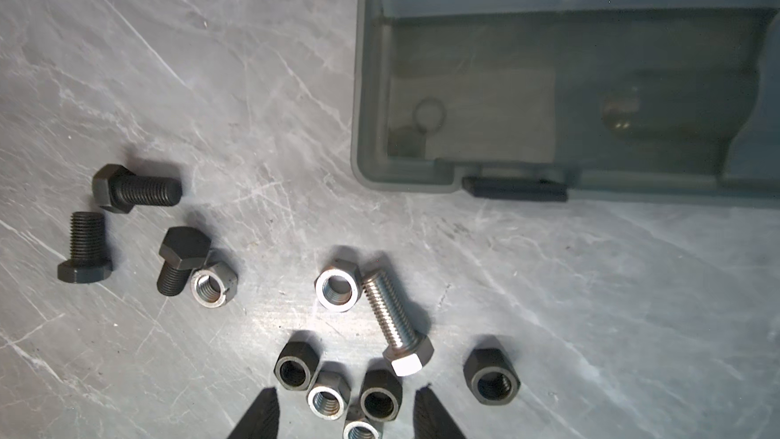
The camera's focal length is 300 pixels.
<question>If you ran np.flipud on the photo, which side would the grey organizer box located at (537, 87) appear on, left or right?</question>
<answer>right</answer>
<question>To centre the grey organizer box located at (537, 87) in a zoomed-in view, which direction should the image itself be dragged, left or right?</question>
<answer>left</answer>
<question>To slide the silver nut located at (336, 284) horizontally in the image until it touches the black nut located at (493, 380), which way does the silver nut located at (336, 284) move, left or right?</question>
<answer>right</answer>
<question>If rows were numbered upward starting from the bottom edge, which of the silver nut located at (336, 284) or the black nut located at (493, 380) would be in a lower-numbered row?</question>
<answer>the black nut</answer>
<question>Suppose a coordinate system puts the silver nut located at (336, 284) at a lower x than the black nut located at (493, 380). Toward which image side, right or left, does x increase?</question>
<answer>right</answer>
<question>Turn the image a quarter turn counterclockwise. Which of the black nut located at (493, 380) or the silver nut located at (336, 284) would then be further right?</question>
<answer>the black nut</answer>
